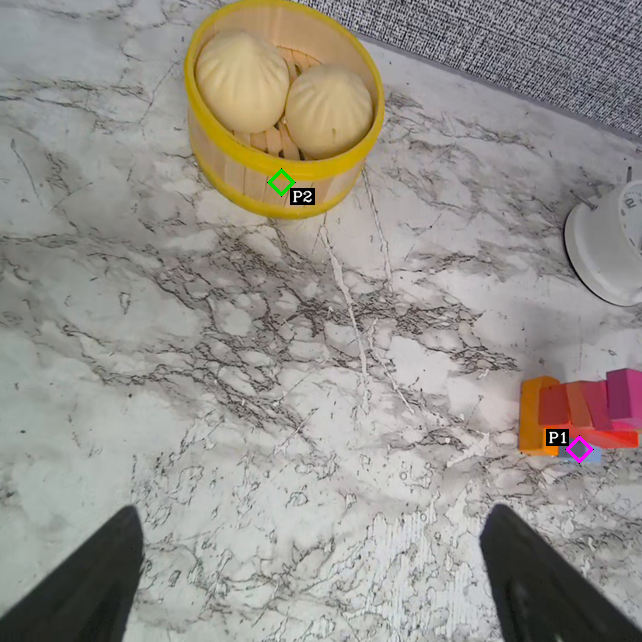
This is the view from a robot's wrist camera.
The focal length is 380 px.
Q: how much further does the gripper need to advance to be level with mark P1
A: 16.3 centimetres.
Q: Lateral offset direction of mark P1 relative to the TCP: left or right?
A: Right.
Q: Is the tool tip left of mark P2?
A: No.
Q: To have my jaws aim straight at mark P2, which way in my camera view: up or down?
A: Up.
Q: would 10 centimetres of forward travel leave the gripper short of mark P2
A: Yes.
